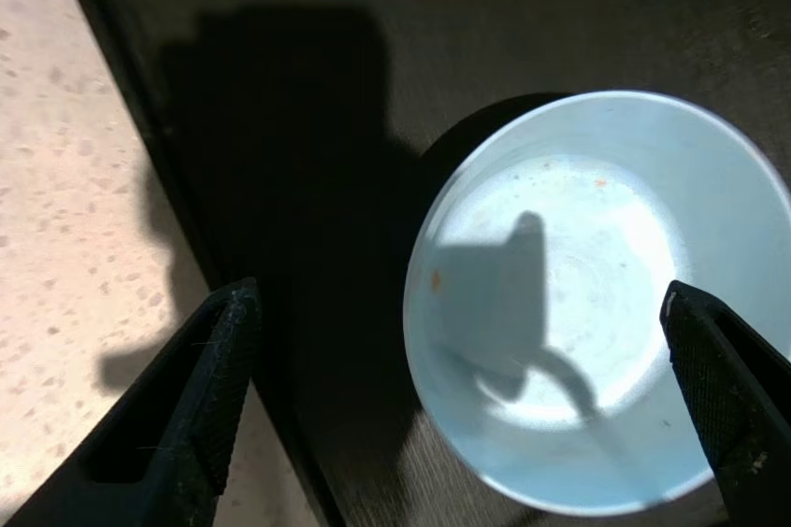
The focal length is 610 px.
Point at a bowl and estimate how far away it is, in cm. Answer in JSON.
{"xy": [617, 194], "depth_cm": 20.3}
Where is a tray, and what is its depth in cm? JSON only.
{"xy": [296, 87], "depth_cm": 19.6}
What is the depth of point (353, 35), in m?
0.196
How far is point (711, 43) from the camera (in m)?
0.216
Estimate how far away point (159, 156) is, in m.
0.190
